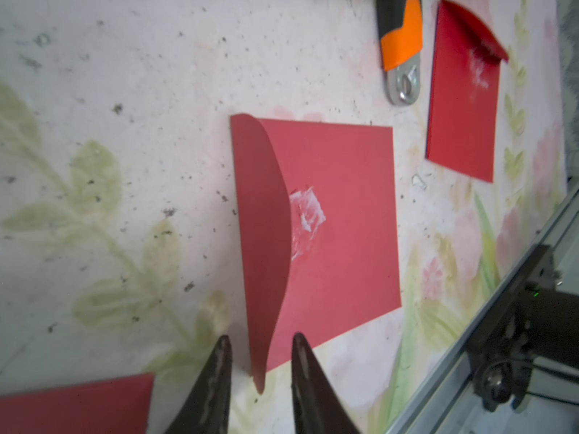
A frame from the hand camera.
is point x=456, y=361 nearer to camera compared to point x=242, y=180 nope
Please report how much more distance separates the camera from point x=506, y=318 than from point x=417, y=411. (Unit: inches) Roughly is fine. 2 inches
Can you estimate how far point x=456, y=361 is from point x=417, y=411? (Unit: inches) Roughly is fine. 2 inches
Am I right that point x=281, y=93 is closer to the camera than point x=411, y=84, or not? yep
